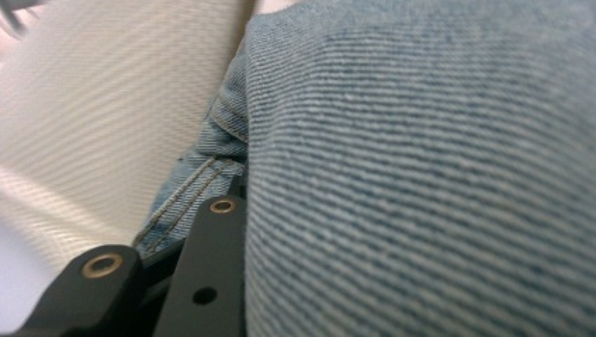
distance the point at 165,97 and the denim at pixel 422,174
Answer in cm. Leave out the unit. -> 16.2
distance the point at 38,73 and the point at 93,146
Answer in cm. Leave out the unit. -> 5.3
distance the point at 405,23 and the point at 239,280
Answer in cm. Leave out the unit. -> 6.4
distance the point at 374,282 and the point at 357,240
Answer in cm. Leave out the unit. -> 0.7
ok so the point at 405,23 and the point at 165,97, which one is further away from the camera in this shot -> point at 165,97
